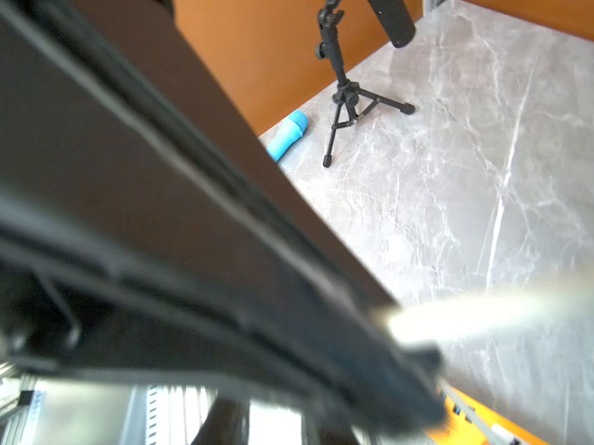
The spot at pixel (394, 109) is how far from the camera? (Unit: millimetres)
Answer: Approx. 482 millimetres.
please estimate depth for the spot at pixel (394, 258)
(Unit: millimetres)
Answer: Approx. 366 millimetres.
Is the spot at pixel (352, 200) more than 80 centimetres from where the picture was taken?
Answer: No.
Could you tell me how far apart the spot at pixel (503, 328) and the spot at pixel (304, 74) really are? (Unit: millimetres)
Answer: Approx. 577 millimetres.
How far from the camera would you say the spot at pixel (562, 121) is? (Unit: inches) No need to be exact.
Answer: Approx. 14 inches.
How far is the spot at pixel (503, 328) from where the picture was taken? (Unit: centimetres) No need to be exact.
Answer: Approx. 29 centimetres.
